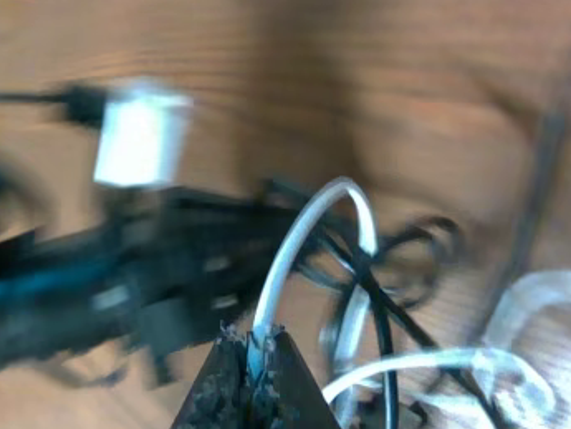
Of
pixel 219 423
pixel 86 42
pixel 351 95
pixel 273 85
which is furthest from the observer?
pixel 86 42

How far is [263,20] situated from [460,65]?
0.154 m

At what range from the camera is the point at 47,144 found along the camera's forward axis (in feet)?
2.076

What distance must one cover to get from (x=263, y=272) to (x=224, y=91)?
0.571ft

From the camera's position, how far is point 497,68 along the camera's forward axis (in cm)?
25.5

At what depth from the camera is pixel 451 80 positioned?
10.66 inches

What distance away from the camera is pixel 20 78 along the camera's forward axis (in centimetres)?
70.4

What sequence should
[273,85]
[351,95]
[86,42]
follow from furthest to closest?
[86,42] → [273,85] → [351,95]

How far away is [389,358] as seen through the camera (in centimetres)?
28.3

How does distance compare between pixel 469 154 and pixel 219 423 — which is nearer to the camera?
pixel 219 423

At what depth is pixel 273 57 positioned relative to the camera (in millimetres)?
359

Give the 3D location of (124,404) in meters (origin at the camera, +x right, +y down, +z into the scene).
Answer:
(-0.148, 0.175, 0.492)

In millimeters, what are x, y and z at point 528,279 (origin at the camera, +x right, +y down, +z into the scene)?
(106, 28, 246)

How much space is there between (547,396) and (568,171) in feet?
0.317

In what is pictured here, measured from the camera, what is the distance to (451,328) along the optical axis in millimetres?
272

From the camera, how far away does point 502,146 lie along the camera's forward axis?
9.98 inches

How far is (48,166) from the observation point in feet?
2.056

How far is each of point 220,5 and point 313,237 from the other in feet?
0.714

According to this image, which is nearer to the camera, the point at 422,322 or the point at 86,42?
the point at 422,322

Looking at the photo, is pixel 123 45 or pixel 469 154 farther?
pixel 123 45

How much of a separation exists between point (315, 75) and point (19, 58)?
0.560 m

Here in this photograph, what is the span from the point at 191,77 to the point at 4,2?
523 mm

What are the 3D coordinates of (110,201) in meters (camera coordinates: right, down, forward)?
(-0.084, -0.006, 0.250)
